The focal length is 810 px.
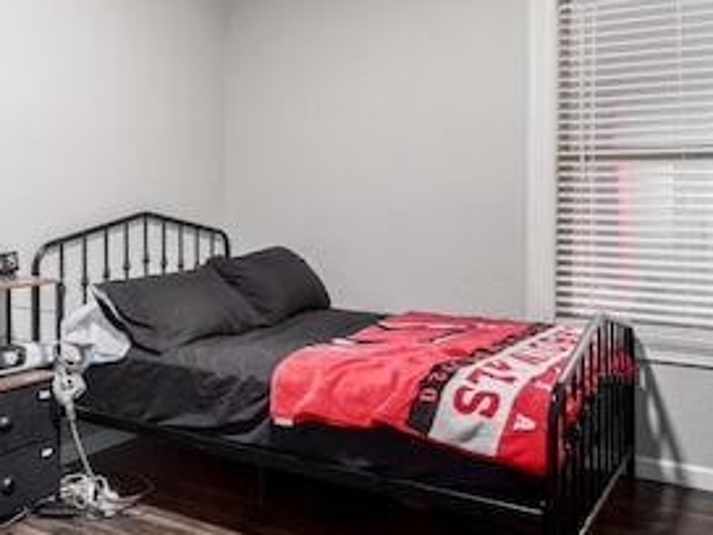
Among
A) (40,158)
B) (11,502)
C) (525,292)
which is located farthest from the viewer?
(525,292)

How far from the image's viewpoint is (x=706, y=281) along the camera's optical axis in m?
3.68

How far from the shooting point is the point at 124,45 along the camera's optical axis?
3.68 m

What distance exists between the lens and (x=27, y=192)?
3164mm

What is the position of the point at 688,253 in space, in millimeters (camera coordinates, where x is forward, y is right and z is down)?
(3698, 1308, -77)

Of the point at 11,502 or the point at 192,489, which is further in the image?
the point at 192,489

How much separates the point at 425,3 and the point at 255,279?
1.57 meters

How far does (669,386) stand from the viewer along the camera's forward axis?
3747mm

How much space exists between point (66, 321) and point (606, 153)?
7.93 feet

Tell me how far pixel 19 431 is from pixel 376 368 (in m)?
1.25

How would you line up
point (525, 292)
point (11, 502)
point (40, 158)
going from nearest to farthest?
point (11, 502) < point (40, 158) < point (525, 292)

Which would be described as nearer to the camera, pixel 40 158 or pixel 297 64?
pixel 40 158

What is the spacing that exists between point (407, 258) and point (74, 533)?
6.81 ft

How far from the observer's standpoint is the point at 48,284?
2.98 metres

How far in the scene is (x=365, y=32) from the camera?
4.13 m

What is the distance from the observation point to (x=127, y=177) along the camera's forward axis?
148 inches

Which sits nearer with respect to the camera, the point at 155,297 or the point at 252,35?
the point at 155,297

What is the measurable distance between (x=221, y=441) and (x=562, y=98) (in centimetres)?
215

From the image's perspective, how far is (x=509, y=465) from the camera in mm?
2455

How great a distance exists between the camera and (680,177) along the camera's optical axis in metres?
3.68

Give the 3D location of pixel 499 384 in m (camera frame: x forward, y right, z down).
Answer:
(2.58, 0.40, 0.34)

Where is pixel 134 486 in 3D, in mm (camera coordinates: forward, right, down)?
(3283, -911, 896)

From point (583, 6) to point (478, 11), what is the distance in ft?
1.44
